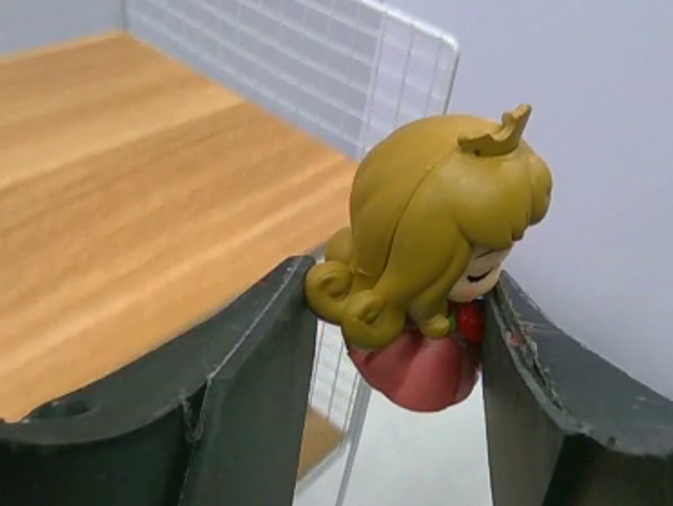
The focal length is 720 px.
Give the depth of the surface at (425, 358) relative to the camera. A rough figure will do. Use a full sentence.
Looking through the camera, the surface at (425, 358) is about 13 centimetres away.
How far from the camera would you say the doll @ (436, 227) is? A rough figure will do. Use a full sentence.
The distance between the lens and the doll @ (436, 227) is 11 centimetres.
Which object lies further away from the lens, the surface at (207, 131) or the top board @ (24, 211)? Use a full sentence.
Of the surface at (207, 131) and the top board @ (24, 211), the more remote from the camera is the surface at (207, 131).
